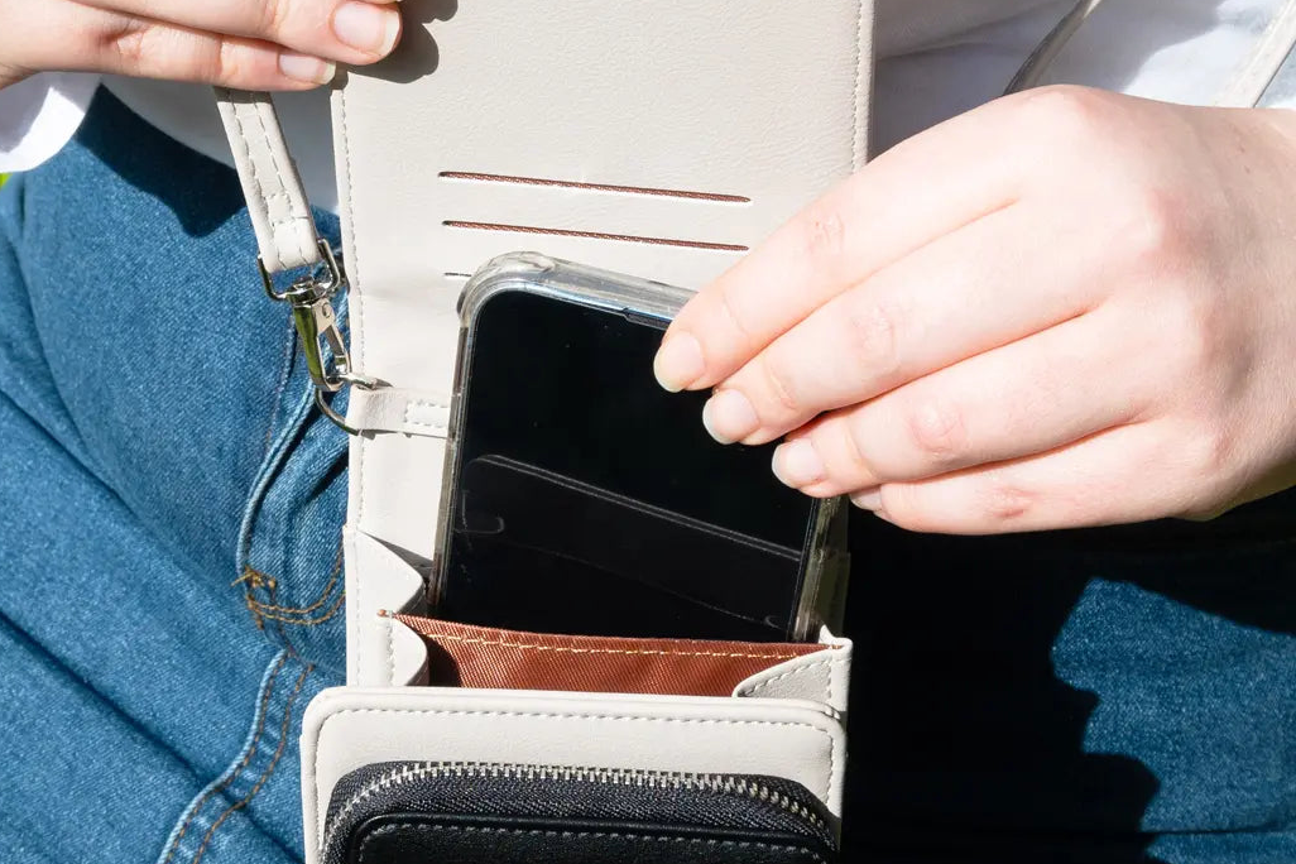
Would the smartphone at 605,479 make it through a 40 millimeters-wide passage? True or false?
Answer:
False
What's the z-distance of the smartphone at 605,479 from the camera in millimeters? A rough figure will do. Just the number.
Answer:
435
